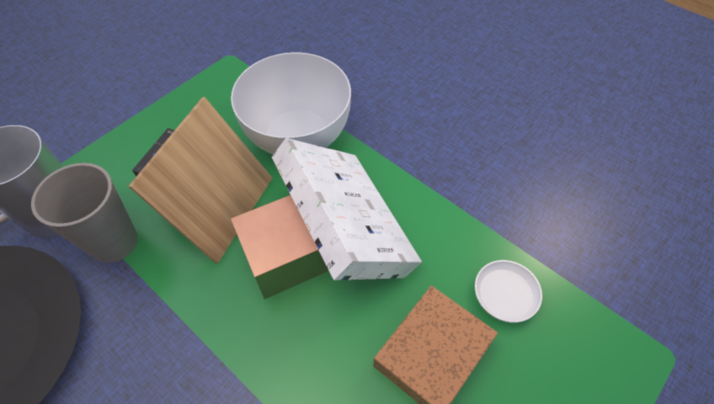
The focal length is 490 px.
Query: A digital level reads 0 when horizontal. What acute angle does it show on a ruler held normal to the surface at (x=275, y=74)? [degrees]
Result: about 12 degrees
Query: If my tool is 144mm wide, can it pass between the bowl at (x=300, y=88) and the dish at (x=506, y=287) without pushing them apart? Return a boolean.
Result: true
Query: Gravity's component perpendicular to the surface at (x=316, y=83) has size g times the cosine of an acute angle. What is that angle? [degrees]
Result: about 67 degrees
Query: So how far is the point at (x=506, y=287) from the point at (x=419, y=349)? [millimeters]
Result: about 122mm
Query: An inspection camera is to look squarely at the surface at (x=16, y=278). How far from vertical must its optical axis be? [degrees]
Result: about 20 degrees
